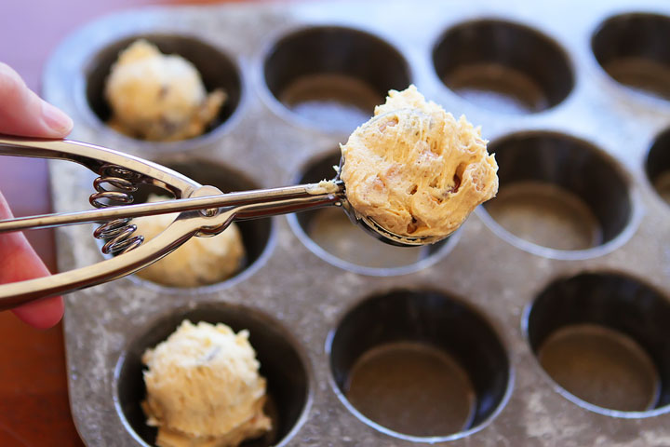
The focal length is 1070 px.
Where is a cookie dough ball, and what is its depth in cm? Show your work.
Location: (417, 168)
Endpoints: (342, 145), (495, 192)
Span in the image = √((495 − 342)² + (192 − 145)²) = 160 px
Physical span ≈ 4.9 cm
Distance from the camera = focal length × physical span / span in the image = 1070 × 4.9 / 160 = 32.8 cm
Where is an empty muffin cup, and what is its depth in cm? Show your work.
Location: (419, 366)
Endpoints: (328, 340), (510, 390)
Span in the image = √((510 − 328)² + (390 − 340)²) = 189 px
Physical span ≈ 7.4 cm
Distance from the camera = focal length × physical span / span in the image = 1070 × 7.4 / 189 = 41.9 cm
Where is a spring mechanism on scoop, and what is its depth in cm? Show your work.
Location: (115, 197)
Endpoints: (113, 165), (118, 252)
Span in the image = √((118 − 113)² + (252 − 165)²) = 87 px
Physical span ≈ 2.7 cm
Distance from the camera = focal length × physical span / span in the image = 1070 × 2.7 / 87 = 33.2 cm
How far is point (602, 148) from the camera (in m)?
0.468
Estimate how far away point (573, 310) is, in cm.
44.1
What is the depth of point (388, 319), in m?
0.423
